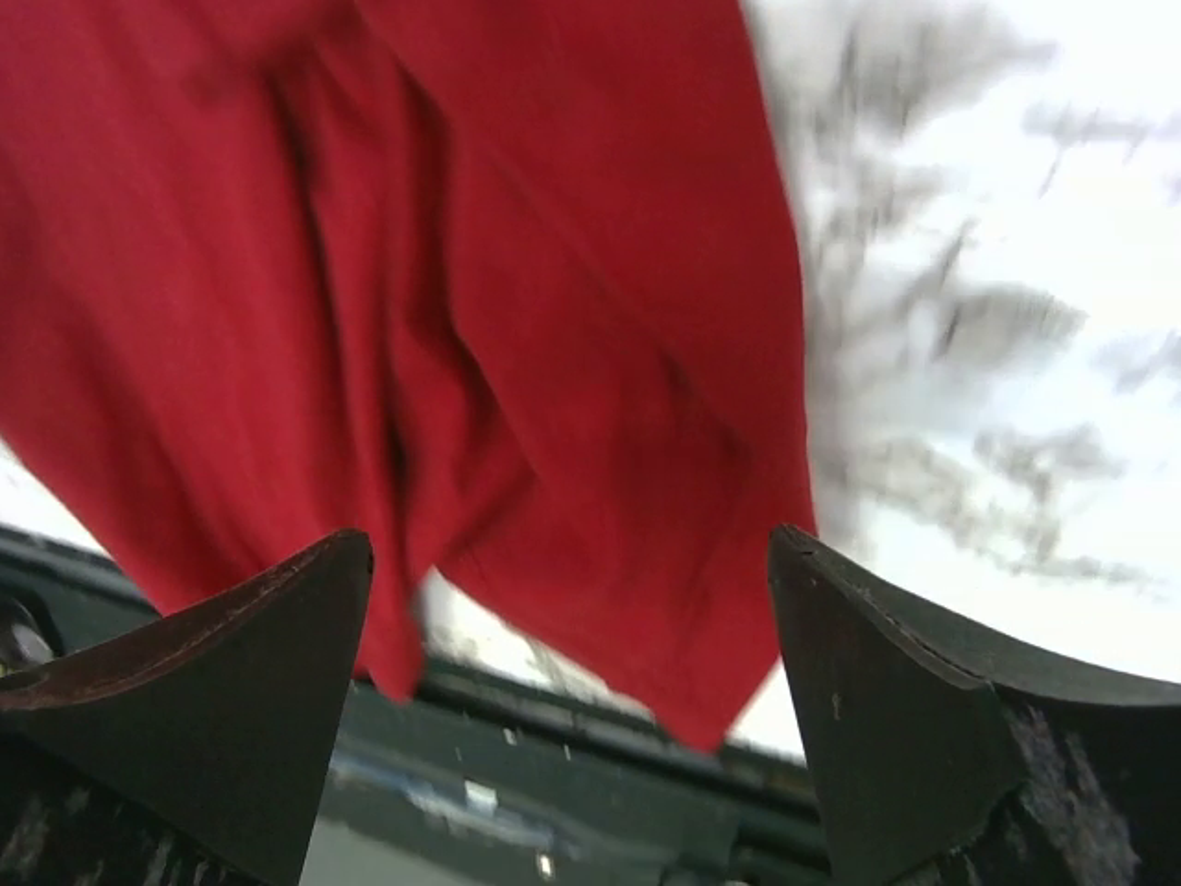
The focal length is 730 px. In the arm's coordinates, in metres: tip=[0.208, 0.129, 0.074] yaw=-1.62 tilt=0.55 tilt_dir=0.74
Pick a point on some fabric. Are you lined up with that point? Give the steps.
Fabric: at (416, 272)
Where the gripper would land: (653, 431)
Offset right in the picture ≈ -0.066 m
Offset up in the picture ≈ 0.038 m
Picture right, in the arm's axes = (cos(yaw), sin(yaw)) = (cos(-1.62), sin(-1.62)) = (-0.049, -0.999)
Picture up, in the arm's axes = (-sin(yaw), cos(yaw)) = (0.999, -0.049)
Move = offset right * picture right + offset up * picture up = -0.066 * (-0.049, -0.999) + 0.038 * (0.999, -0.049) = (0.041, 0.064) m
Goal = tip + move = (0.208, 0.129) + (0.041, 0.064) = (0.249, 0.193) m
Length of the move = sqrt(0.041^2 + 0.064^2) = 0.076 m
Lined up (within 0.02 m)? 0.076 >= 0.02, so no
